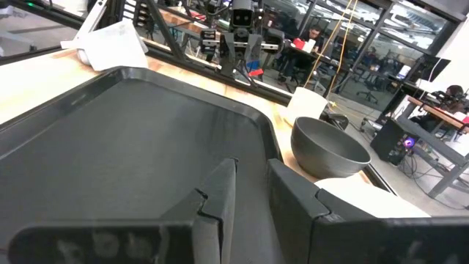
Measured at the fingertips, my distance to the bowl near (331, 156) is 319 mm.
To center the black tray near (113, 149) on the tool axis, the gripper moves 166 mm left and 77 mm down.
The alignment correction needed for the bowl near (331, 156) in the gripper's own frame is 152 mm right and 119 mm down.
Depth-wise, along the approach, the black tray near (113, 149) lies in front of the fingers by 189 mm.
